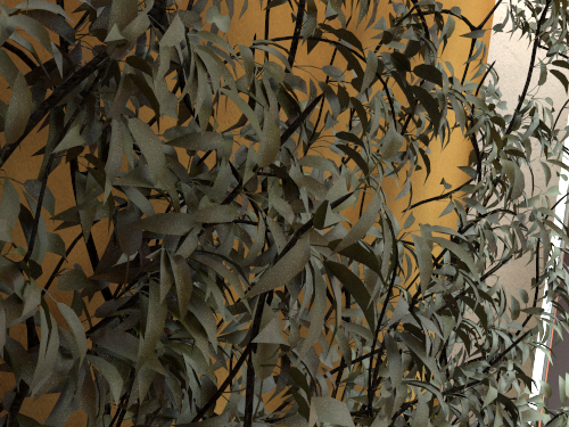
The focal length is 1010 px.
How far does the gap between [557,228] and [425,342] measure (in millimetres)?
444

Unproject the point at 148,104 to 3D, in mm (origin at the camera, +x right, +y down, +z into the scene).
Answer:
(-134, -107, 997)

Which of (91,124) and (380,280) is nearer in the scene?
(380,280)

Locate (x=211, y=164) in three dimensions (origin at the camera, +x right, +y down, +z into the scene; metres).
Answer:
(-0.12, -0.08, 1.69)

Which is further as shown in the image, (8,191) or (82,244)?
(82,244)

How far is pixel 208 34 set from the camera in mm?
1095

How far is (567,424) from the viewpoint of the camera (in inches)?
96.4

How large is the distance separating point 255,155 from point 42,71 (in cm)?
24

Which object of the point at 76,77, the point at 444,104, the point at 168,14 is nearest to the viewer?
the point at 76,77

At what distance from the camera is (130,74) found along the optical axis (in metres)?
0.96

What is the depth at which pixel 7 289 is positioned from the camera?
92 cm

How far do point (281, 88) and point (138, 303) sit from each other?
0.37 metres

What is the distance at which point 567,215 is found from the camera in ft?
9.61

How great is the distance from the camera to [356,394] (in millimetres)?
1986

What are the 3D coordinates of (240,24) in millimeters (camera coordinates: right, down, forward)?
(-75, -319, 1740)

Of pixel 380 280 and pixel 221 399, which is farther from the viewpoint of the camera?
pixel 221 399

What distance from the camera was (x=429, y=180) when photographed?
2.64 m

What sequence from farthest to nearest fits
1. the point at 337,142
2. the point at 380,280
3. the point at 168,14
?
the point at 337,142 > the point at 168,14 > the point at 380,280

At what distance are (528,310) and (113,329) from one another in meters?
1.66

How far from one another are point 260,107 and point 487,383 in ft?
2.02

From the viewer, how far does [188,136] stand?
1089 mm

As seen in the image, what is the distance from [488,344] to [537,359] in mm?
611

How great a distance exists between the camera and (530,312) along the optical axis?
2.48 meters
